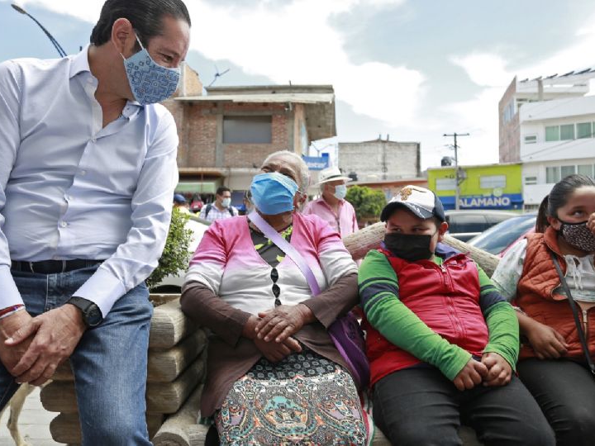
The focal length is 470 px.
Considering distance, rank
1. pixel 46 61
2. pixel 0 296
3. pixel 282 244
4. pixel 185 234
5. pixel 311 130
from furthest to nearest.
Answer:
pixel 311 130 → pixel 185 234 → pixel 282 244 → pixel 46 61 → pixel 0 296

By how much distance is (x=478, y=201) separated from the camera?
36.2 meters

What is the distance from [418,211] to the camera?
229cm

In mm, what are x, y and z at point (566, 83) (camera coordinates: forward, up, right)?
(39781, 12033, 23130)

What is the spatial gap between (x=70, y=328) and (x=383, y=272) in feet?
4.64

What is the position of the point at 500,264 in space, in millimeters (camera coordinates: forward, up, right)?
(2663, -239, 1164)

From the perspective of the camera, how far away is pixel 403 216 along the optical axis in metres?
2.37

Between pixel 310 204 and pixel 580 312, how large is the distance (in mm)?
3606

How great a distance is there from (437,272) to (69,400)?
1814mm

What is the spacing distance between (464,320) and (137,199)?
160 cm

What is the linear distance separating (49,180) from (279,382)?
1237 mm

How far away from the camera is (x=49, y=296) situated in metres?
1.79

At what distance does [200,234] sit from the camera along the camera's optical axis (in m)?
5.96

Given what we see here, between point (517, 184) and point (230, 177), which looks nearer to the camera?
point (230, 177)

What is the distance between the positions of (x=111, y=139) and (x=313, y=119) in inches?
934

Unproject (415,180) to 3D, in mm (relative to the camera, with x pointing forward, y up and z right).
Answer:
(35518, 3238, 8984)

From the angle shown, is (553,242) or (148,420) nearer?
(148,420)

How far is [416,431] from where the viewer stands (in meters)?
1.80

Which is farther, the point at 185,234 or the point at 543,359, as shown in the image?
the point at 185,234

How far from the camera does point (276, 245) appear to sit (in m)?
2.46

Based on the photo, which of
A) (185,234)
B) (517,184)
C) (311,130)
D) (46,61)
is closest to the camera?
(46,61)

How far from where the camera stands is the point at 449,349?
2.02 metres

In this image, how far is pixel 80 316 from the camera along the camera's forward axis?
65.9 inches
